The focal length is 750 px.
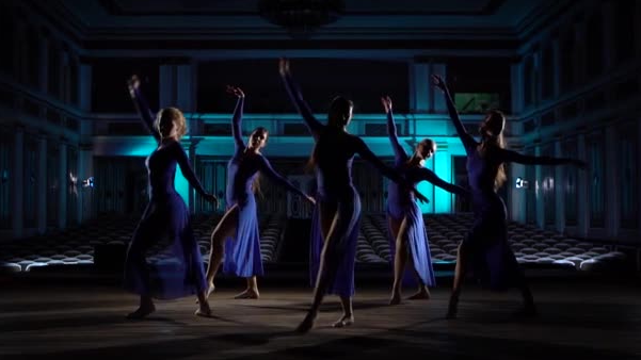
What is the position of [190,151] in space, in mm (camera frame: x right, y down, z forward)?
(-3750, -814, 21747)

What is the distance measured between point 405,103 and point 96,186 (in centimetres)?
971

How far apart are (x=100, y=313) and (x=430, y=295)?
10.8ft

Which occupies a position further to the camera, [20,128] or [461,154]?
[461,154]

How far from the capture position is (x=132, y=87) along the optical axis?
5.99m

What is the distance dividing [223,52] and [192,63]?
3.17ft

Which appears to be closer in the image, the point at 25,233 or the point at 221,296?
the point at 221,296

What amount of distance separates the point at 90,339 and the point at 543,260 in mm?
7702

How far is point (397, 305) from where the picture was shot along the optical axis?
21.8 feet

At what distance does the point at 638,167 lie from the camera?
14489mm

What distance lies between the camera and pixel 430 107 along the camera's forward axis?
73.0 feet

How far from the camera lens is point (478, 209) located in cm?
578

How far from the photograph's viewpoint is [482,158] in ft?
19.0

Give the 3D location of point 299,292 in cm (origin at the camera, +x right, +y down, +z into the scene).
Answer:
(-23, 120, 806)

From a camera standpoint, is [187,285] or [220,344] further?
[187,285]

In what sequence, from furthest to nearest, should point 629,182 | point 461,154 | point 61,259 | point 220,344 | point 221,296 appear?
point 461,154 > point 629,182 > point 61,259 > point 221,296 > point 220,344

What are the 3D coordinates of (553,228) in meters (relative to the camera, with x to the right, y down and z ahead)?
(5.98, 1.25, 19.41)

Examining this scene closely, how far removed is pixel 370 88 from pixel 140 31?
722 centimetres

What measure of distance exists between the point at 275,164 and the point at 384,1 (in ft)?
19.2

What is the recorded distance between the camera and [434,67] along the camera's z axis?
2211cm

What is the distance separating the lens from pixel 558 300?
6892mm

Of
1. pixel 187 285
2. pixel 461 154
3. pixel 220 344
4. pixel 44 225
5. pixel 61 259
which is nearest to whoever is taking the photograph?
pixel 220 344

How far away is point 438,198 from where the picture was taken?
21.9 meters
